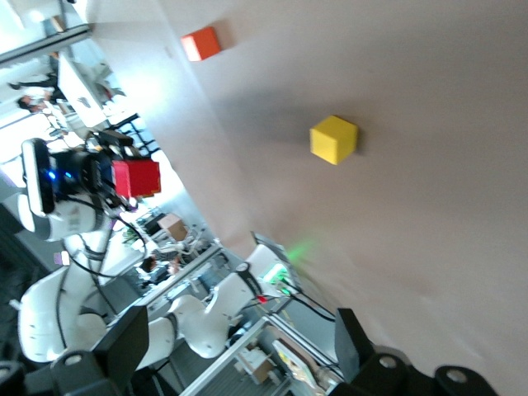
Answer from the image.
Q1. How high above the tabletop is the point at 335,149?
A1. It's 52 mm up.

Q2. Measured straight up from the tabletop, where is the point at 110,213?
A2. It's 355 mm up.

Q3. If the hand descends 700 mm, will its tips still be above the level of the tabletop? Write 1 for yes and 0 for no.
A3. 0

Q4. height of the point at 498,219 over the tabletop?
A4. Its height is 0 mm.

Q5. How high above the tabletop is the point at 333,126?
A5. It's 28 mm up.

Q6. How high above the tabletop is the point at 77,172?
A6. It's 357 mm up.

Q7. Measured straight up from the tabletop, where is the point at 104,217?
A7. Its height is 366 mm.

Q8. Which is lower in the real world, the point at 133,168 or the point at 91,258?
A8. The point at 133,168 is lower.

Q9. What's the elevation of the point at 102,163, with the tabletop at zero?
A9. Its height is 323 mm.

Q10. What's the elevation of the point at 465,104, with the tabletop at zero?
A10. It's 0 mm up.

